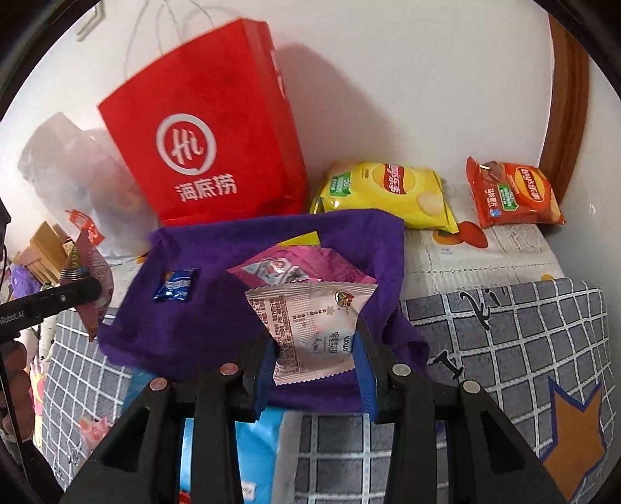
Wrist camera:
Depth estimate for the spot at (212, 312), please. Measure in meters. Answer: 0.253 meters
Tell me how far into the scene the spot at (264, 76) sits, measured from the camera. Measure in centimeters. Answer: 17.5 centimeters
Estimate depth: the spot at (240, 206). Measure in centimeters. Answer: 29.1 centimeters
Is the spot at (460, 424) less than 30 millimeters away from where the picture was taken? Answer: no
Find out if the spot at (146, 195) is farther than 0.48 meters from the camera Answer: no
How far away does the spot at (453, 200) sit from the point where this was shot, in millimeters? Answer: 326 millimeters
